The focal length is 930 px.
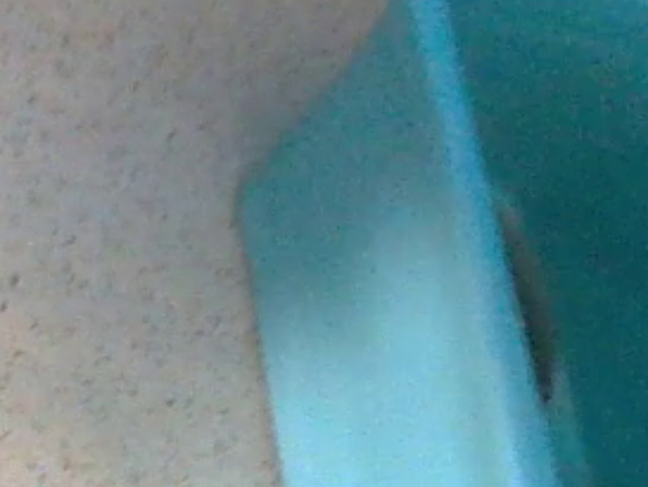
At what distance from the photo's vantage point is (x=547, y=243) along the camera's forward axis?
0.509m

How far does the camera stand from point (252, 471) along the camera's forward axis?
1.321ft

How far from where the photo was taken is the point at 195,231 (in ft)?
1.413

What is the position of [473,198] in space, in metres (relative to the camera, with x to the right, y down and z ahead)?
(0.044, -0.013, 0.266)

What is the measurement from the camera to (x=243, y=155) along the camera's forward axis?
1.503 feet

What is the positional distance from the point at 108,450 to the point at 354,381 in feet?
0.362

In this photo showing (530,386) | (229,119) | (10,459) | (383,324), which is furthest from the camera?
(229,119)

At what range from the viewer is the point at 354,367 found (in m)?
0.334

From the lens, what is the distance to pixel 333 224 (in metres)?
0.350

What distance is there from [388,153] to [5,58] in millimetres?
197

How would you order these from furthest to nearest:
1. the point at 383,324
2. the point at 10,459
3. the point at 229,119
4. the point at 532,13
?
the point at 229,119
the point at 532,13
the point at 10,459
the point at 383,324

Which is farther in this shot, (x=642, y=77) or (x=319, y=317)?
(x=642, y=77)

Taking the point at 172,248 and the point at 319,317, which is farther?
the point at 172,248

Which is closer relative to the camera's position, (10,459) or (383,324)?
(383,324)

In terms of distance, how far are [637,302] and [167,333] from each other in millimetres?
229

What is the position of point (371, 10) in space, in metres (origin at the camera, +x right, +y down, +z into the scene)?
(0.028, -0.135, 0.538)

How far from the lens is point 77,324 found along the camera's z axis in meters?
0.389

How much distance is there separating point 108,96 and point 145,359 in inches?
4.86

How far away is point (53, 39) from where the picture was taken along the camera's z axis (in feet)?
1.413

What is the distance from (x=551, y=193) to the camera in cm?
49.7

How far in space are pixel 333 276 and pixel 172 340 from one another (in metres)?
0.093

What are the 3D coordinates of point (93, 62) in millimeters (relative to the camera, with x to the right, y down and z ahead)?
(-104, -82, 435)

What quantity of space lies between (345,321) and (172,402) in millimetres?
99
